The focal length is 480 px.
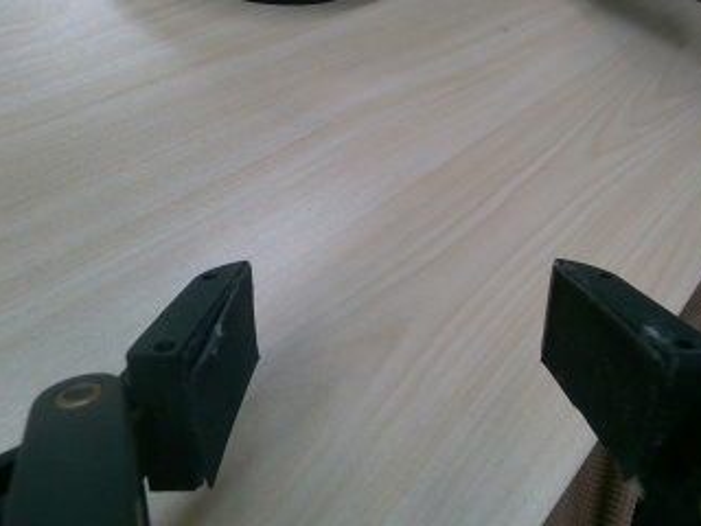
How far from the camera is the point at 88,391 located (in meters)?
0.068

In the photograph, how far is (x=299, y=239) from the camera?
0.520 feet

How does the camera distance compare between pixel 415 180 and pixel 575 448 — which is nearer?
pixel 575 448

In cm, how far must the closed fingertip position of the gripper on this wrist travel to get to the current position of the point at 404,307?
4.7

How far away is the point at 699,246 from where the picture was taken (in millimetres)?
216

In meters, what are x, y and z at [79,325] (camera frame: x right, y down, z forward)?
(-0.073, 0.017, 0.128)

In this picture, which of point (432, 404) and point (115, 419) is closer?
point (115, 419)

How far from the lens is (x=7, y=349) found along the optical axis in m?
0.121

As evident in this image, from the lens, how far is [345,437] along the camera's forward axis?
0.136 metres

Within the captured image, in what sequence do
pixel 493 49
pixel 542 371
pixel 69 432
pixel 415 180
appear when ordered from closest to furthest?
1. pixel 69 432
2. pixel 542 371
3. pixel 415 180
4. pixel 493 49

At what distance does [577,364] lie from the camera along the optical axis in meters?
0.088

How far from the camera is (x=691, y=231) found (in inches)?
8.61

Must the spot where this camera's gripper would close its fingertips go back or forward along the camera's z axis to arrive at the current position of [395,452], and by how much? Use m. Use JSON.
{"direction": "forward", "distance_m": 0.025}

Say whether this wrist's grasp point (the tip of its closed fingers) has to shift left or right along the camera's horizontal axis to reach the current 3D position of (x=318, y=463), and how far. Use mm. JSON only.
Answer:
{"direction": "left", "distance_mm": 19}

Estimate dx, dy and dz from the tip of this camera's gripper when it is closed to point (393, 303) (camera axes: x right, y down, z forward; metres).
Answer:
(0.004, 0.006, 0.045)

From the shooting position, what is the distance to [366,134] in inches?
7.35

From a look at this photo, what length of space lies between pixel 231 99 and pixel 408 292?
0.096 m

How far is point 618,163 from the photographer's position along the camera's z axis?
0.739ft

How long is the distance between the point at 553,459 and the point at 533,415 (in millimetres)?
14

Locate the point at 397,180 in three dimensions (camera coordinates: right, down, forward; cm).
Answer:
(1.8, -3.1, 18.1)

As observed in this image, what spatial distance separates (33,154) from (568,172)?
206mm

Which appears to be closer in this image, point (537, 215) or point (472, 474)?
point (472, 474)

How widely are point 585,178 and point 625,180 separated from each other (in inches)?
0.92

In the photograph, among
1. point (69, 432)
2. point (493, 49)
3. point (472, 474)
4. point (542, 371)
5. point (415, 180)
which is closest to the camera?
point (69, 432)

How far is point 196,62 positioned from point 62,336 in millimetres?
109

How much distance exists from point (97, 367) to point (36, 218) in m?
0.048

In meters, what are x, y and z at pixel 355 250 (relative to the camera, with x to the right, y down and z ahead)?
(0.002, -0.004, 0.163)
